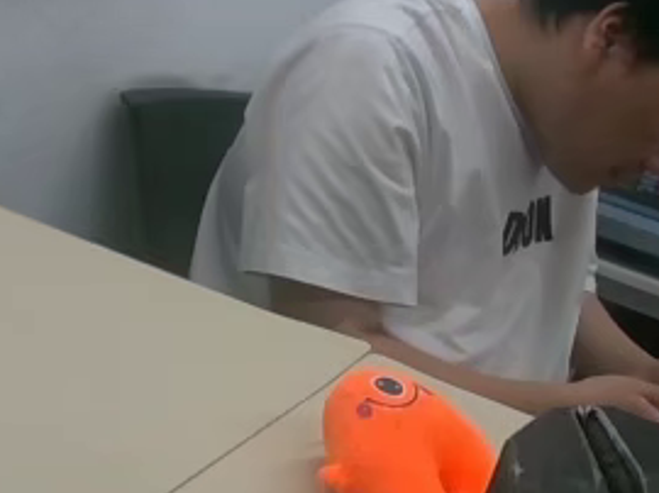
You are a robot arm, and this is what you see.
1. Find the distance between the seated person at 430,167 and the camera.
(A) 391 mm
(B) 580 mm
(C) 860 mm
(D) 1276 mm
C
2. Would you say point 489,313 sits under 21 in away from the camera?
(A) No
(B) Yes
A
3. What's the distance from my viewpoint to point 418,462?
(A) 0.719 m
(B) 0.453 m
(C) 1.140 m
B
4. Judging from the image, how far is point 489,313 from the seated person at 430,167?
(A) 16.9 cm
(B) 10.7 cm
A
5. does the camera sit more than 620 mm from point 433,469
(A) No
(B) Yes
A
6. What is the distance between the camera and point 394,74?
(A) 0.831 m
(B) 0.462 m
A
